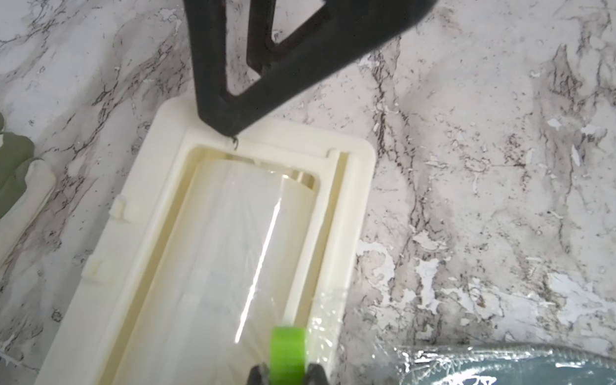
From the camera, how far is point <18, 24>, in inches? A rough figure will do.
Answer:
10in
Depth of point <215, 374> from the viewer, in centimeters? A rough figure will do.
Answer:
13cm
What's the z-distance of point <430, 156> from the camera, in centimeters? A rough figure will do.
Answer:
21cm
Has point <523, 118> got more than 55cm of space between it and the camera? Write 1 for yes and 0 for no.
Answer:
0
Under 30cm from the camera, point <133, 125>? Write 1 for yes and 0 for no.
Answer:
1
